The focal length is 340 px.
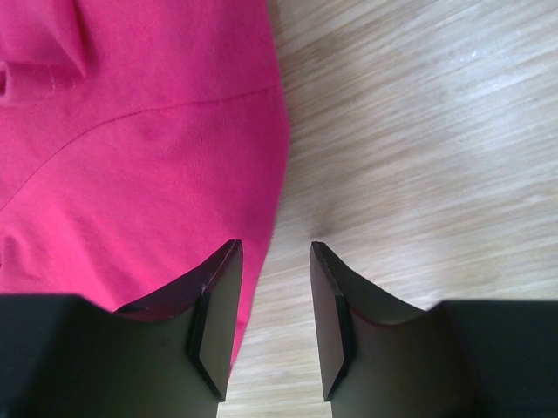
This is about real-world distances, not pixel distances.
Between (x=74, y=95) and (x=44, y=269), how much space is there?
0.117m

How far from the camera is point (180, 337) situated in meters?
0.062

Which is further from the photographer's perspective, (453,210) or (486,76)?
(453,210)

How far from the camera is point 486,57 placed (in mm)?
109

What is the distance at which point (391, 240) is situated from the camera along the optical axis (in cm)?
14.9

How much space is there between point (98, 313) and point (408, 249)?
0.442 feet

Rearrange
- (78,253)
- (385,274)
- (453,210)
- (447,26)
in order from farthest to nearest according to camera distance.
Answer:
(78,253) → (385,274) → (453,210) → (447,26)

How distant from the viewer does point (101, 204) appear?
0.164 m

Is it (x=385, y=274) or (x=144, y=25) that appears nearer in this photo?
(x=144, y=25)

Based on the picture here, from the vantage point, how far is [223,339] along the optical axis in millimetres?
104

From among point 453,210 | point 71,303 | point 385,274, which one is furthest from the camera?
point 385,274

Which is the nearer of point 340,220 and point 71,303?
point 71,303

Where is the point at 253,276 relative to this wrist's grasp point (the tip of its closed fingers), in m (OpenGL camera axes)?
(-0.011, -0.016, -0.021)

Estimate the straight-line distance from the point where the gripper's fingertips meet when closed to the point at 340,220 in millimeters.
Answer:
32

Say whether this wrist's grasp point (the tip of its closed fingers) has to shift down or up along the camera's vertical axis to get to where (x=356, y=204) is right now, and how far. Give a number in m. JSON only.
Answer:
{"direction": "up", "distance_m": 0.020}

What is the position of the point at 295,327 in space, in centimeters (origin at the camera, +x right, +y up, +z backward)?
(0.8, -6.6, -18.9)

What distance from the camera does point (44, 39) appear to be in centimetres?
12.5

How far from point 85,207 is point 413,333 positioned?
17.0cm

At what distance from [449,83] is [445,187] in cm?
4.0

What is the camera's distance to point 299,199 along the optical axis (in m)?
0.148

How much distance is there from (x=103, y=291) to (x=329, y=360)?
0.516 ft

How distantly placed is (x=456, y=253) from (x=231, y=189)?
0.330 ft

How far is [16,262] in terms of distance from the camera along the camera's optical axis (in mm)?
201

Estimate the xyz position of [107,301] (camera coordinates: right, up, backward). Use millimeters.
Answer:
(-103, -55, -202)

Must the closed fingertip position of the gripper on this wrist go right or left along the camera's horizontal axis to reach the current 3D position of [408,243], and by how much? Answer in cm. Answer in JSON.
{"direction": "right", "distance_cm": 5.9}

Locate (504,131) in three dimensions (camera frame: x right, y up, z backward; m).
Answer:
(0.079, 0.027, -0.119)

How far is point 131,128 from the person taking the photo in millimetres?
138
